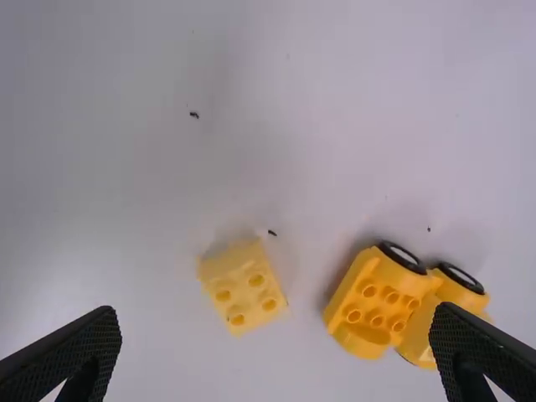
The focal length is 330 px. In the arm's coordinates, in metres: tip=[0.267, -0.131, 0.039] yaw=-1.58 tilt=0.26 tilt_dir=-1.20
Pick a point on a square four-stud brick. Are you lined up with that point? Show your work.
Square four-stud brick: at (244, 287)
Where the gripper would land: (240, 224)
Offset right in the picture ≈ -0.002 m
Offset up in the picture ≈ -0.022 m
Picture right, in the arm's axes = (cos(yaw), sin(yaw)) = (cos(-1.58), sin(-1.58)) = (-0.009, -1.000)
Picture up, in the arm's axes = (-sin(yaw), cos(yaw)) = (1.000, -0.009)
Move = offset right × picture right + offset up × picture up = -0.002 × (-0.009, -1.000) + (-0.022) × (1.000, -0.009) = (-0.022, 0.002) m
New position = tip + move = (0.267, -0.131) + (-0.022, 0.002) = (0.245, -0.129) m
Length of the move = √((-0.022)² + 0.002²) = 0.022 m
Lined up (within 0.02 m)? 0.022 ≥ 0.02, so no
